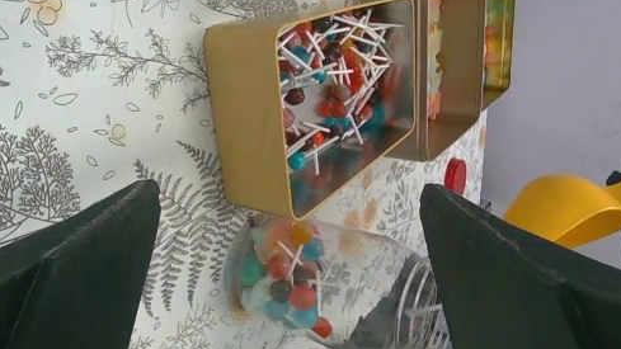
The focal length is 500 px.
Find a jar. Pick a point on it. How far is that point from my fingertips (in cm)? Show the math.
Where the fingertips would meet: at (288, 193), depth ≈ 14.9 cm
Jar: at (349, 289), depth ≈ 28.3 cm
Ahead = object depth - fingertip depth = 28.3 - 14.9 = 13.4 cm
Right of the fingertips ≈ 3.3 cm
Down from the fingertips ≈ 7.1 cm
Straight-line distance = sqrt(ahead^2 + right^2 + down^2) = sqrt(13.4^2 + 3.3^2 + 7.1^2) = 15.5 cm
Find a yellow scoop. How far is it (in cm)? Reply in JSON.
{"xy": [573, 211], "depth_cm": 28.2}
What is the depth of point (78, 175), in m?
0.226
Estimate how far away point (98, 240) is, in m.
0.105
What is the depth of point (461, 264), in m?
0.114
